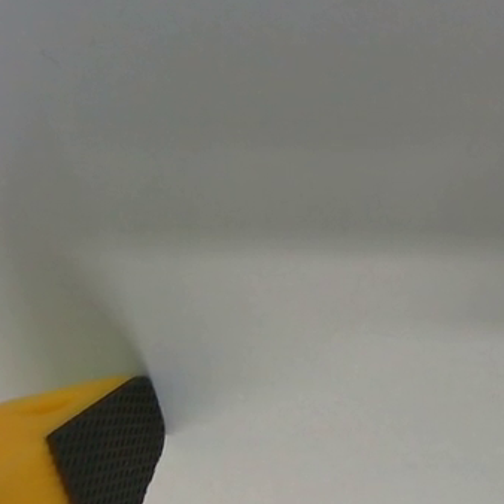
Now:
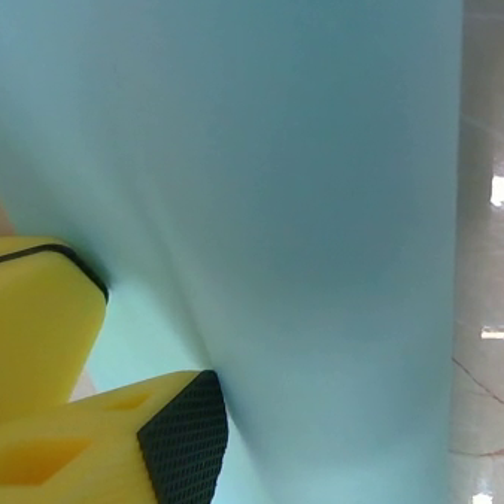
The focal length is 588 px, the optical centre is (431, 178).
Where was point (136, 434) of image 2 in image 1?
on the gripper
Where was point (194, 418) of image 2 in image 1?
on the gripper
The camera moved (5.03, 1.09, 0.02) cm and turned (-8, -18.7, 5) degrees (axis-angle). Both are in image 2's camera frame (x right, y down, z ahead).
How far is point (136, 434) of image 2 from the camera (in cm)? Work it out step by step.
Match in image 1: it moves with the camera, so can't triangulate
Depth by eye ≈ 6.8 cm
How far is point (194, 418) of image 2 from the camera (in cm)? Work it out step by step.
Match in image 1: it moves with the camera, so can't triangulate
Depth by eye ≈ 8.1 cm
